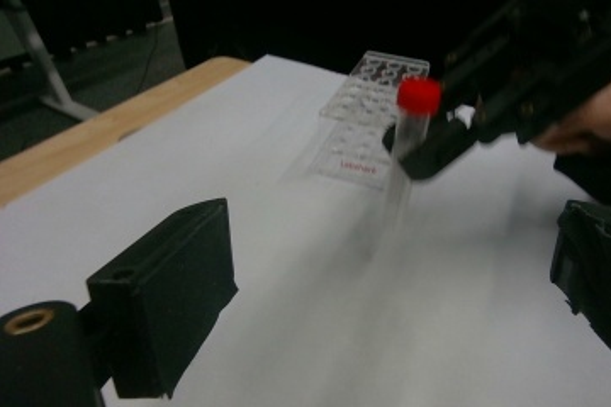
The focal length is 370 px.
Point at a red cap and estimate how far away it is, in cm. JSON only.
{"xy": [420, 89], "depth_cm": 18.0}
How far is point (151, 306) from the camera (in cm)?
6.5
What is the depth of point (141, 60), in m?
1.945
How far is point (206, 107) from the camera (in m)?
0.461
